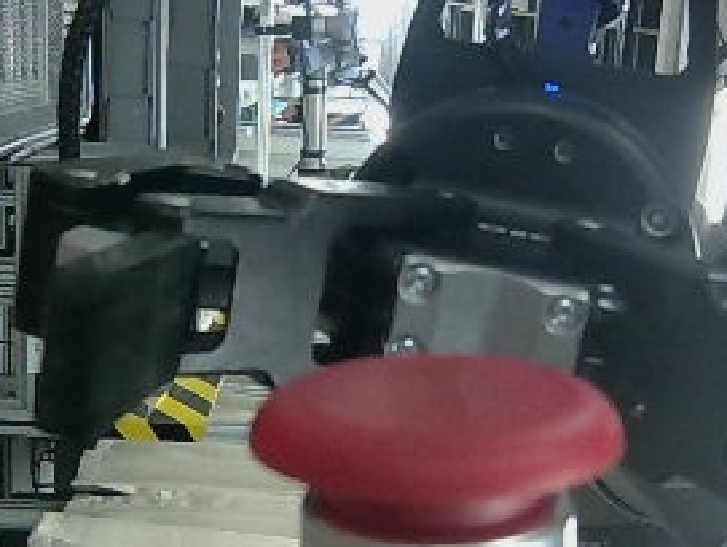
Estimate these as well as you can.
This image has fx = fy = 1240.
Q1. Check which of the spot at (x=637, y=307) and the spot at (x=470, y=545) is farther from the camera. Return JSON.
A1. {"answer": "spot at (x=637, y=307)"}

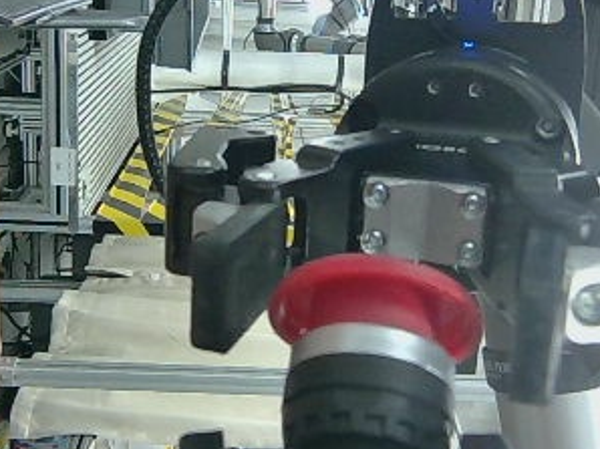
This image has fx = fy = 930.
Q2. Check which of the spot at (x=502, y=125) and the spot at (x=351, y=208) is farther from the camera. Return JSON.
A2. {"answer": "spot at (x=502, y=125)"}

